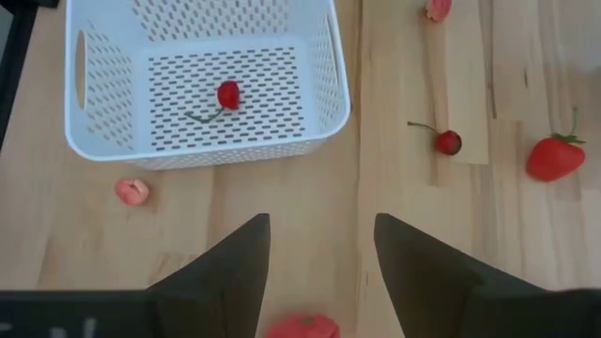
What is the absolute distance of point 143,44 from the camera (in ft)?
0.98

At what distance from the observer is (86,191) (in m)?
0.28

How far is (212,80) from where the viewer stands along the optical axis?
30.3cm

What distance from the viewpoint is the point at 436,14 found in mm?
331

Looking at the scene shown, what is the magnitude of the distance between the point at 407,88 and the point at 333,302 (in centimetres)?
22.5

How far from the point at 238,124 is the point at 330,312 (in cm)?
19.3

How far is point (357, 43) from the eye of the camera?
0.33 metres

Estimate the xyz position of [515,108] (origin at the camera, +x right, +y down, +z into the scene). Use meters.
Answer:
(0.232, -0.067, 0.323)

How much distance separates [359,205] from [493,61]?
223mm

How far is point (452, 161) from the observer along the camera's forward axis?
30.7 centimetres

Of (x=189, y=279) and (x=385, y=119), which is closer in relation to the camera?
(x=189, y=279)

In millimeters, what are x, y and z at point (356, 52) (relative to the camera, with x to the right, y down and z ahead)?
(61, -126, 323)

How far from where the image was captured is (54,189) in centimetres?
27.5

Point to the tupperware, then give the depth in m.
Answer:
(339, 94), 0.231 m

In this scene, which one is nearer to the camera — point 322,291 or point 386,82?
point 322,291

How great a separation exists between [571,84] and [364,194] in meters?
0.27

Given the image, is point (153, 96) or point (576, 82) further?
point (576, 82)

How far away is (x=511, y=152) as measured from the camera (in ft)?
1.03
